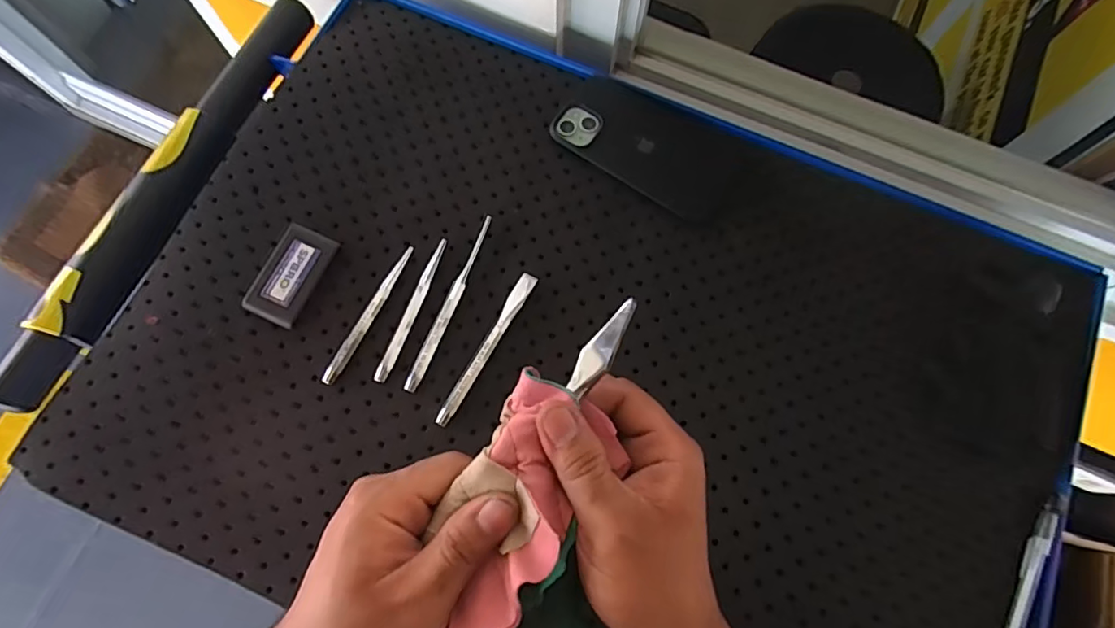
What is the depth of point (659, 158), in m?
0.457
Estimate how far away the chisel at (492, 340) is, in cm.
41.4
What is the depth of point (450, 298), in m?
0.425
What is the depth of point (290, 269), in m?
0.409
